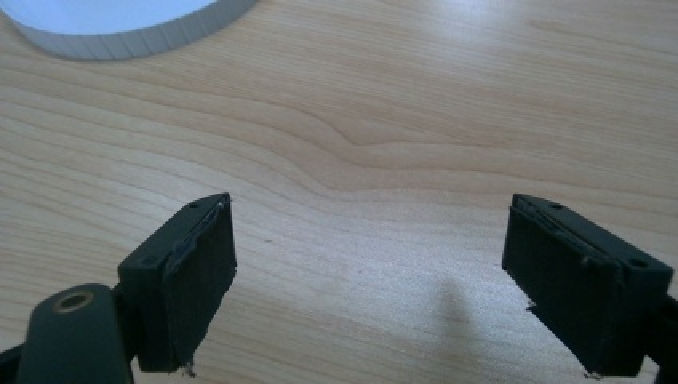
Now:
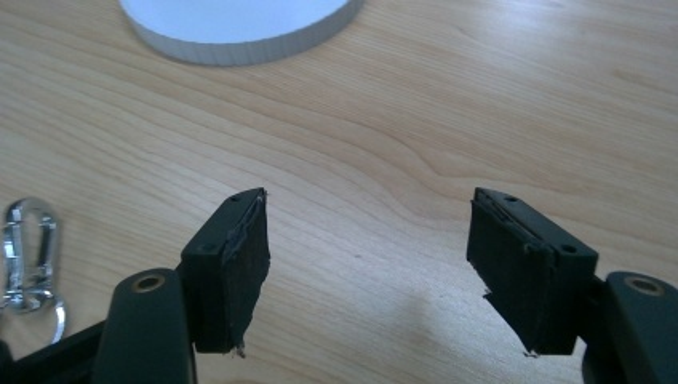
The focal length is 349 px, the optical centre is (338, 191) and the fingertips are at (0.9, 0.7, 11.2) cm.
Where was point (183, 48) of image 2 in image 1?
[70, 44]
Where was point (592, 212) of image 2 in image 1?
[515, 162]
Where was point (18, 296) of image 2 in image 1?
out of view
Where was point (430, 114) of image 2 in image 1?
[344, 83]
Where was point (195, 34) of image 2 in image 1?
[81, 27]
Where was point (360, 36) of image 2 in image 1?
[269, 13]
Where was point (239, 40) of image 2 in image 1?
[130, 28]
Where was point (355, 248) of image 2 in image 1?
[265, 233]
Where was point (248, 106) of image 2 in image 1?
[147, 98]
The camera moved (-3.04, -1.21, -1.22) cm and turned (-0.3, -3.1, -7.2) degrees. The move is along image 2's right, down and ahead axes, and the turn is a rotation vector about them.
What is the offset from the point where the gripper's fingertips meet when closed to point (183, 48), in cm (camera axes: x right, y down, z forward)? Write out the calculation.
Match in image 1: (70, 44)
Lens distortion: small
Corrected for the turn = (70, 44) rotated by (0.3, 3.1, 7.2) degrees = (118, 17)
Parallax in x = 118 - 183 = -65 px
Pixels from centre = 118 - 338 = -220 px
Depth = (focal length × move right - pixels from centre × move ahead) / parallax = (349 × (-3.04) - (-220) × (-1.22)) / (-65) = (-1060.96 - 268.4) / (-65) = -1329.36 / (-65) = 20.5 cm
Right of the camera = (x - centre x) × depth / focal length = (183 - 338) × 20.5 / 349 = -9.1 cm
Down from the camera = (y - centre y) × depth / focal length = (48 - 191) × 20.5 / 349 = -8.4 cm
Offset = (right, down, depth) - fingertips = (-9.1, -8.4, 20.5) - (0.9, 0.7, 11.2) = (-10.0, -9.1, 9.3) cm
Would the fingertips close on that exact spot? no
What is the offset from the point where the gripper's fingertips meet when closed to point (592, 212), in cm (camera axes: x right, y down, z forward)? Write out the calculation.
Match in image 1: (515, 162)
Lens distortion: small
Corrected for the turn = (515, 162) rotated by (0.3, 3.1, 7.2) degrees = (542, 184)
Parallax in x = 542 - 592 = -50 px
Pixels from centre = 542 - 338 = 204 px
Depth = (focal length × move right - pixels from centre × move ahead) / parallax = (349 × (-3.04) - 204 × (-1.22)) / (-50) = (-1060.96 - (-248.88)) / (-50) = -812.08 / (-50) = 16.2 cm
Right of the camera = (x - centre x) × depth / focal length = (592 - 338) × 16.2 / 349 = 11.8 cm
Down from the camera = (y - centre y) × depth / focal length = (212 - 191) × 16.2 / 349 = 1.0 cm
Offset = (right, down, depth) - fingertips = (11.8, 1.0, 16.2) - (0.9, 0.7, 11.2) = (10.9, 0.3, 5.0) cm
Would the fingertips close on that exact spot? no
